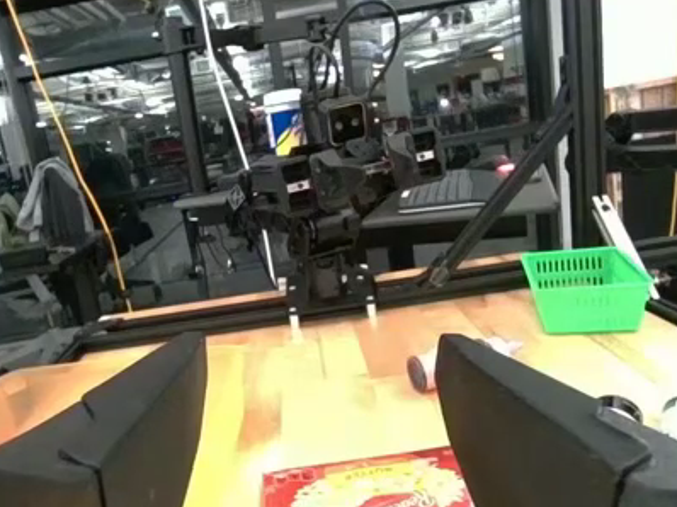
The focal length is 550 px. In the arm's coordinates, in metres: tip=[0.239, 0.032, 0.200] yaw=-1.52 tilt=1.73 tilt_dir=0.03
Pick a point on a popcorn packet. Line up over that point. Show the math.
Popcorn packet: pixel (368, 504)
Where the gripper would land: below the image
Offset right in the image ≈ 0.026 m
Offset up in the image ≈ 0.240 m
Image right, in the arm's axes = (cos(yaw), sin(yaw)) = (cos(-1.52), sin(-1.52)) = (0.051, -0.999)
Image up, in the arm's axes = (-sin(yaw), cos(yaw)) = (0.999, 0.051)
Move = offset right × image right + offset up × image up = 0.026 × (0.051, -0.999) + 0.240 × (0.999, 0.051) = (0.241, -0.014) m
Target = tip + move = (0.239, 0.032) + (0.241, -0.014) = (0.480, 0.018) m
Distance to move = √(0.241² + (-0.014)²) = 0.241 m
Already lined up (within 0.02 m)? 0.241 ≥ 0.02, so no
